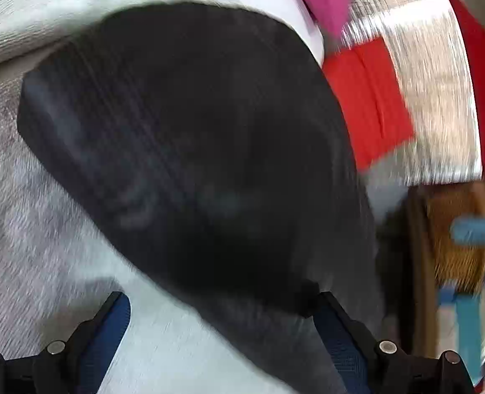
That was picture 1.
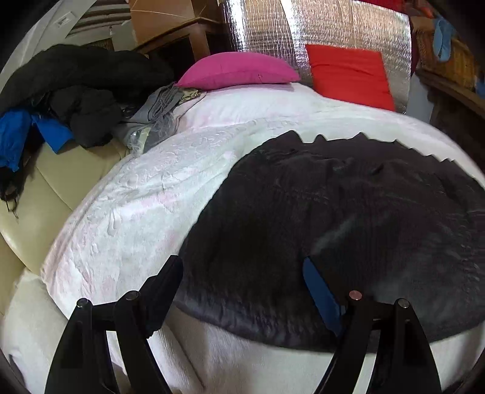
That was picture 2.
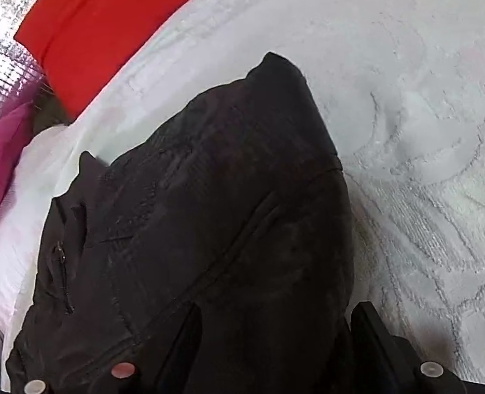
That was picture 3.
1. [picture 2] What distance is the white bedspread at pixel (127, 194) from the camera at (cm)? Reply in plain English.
The camera is separated from the white bedspread at pixel (127, 194) by 31.7 centimetres.
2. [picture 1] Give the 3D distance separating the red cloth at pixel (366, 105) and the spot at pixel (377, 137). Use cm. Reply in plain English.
The direct distance between the red cloth at pixel (366, 105) and the spot at pixel (377, 137) works out to 12.0 centimetres.
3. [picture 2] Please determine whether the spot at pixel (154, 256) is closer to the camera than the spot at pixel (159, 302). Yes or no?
no
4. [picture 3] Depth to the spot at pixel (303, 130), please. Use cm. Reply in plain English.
Looking through the camera, the spot at pixel (303, 130) is about 12.6 centimetres away.
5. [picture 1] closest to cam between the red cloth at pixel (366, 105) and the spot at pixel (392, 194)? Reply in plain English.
In the depth comparison of the red cloth at pixel (366, 105) and the spot at pixel (392, 194), the closer one is the red cloth at pixel (366, 105).
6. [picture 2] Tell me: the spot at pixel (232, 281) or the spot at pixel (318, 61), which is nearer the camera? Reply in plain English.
Of the spot at pixel (232, 281) and the spot at pixel (318, 61), the camera is closer to the spot at pixel (232, 281).
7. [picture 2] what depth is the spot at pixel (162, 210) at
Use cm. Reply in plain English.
The photo places the spot at pixel (162, 210) at a depth of 24.9 centimetres.
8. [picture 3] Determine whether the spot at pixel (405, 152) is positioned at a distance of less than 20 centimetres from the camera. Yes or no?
yes
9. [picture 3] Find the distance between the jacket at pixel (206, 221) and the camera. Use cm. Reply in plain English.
By my estimate, the jacket at pixel (206, 221) is 13.7 centimetres from the camera.
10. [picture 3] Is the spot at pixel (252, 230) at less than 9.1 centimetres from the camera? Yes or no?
no
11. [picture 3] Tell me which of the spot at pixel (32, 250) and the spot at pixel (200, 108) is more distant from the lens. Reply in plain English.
When the spot at pixel (32, 250) and the spot at pixel (200, 108) are compared by camera distance, the farther is the spot at pixel (32, 250).
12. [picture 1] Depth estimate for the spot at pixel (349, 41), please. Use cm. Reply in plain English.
By my estimate, the spot at pixel (349, 41) is 74.6 centimetres from the camera.
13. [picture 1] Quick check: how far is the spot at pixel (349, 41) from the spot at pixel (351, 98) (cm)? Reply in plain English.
The segment joining the spot at pixel (349, 41) and the spot at pixel (351, 98) has a length of 28.7 centimetres.
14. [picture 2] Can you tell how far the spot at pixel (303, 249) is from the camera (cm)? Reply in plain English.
The depth of the spot at pixel (303, 249) is 12.7 centimetres.
